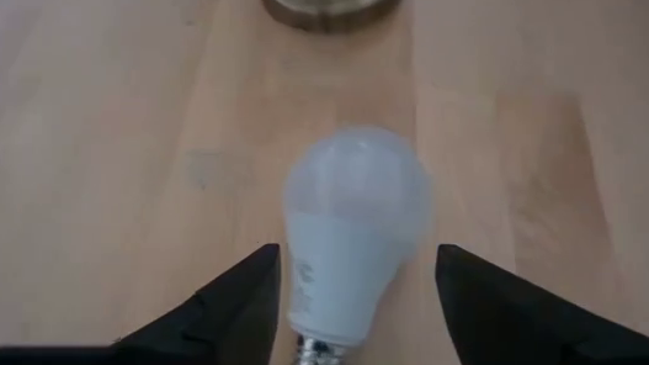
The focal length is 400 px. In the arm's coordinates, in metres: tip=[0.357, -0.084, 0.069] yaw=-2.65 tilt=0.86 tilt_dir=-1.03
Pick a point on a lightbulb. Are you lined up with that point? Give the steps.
Lightbulb: at (347, 233)
Spot straight below the gripper: (354, 302)
Offset right in the picture ≈ -0.002 m
Offset up in the picture ≈ 0.023 m
Picture right, in the arm's axes = (cos(yaw), sin(yaw)) = (cos(-2.65), sin(-2.65)) = (-0.882, -0.472)
Picture up, in the arm's axes = (-sin(yaw), cos(yaw)) = (0.472, -0.882)
Move = offset right × picture right + offset up × picture up = -0.002 × (-0.882, -0.472) + 0.023 × (0.472, -0.882) = (0.013, -0.019) m
Goal = tip + move = (0.357, -0.084) + (0.013, -0.019) = (0.370, -0.103) m
Distance to move = √(0.013² + (-0.019)²) = 0.023 m
Lined up (within 0.02 m)? 0.023 ≥ 0.02, so no
